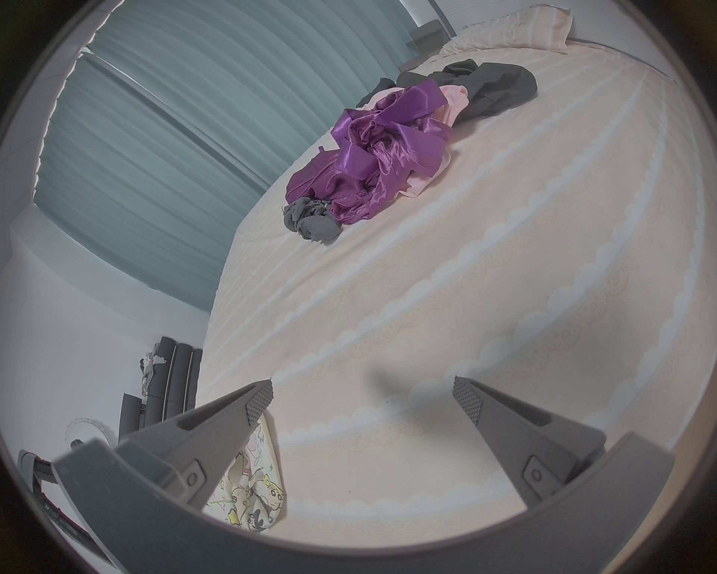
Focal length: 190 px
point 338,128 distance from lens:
244 millimetres
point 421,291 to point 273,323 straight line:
233 millimetres
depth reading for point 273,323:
289 millimetres
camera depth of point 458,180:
191 millimetres
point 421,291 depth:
165 millimetres
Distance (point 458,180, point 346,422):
276 millimetres
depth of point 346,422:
149 millimetres
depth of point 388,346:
160 millimetres
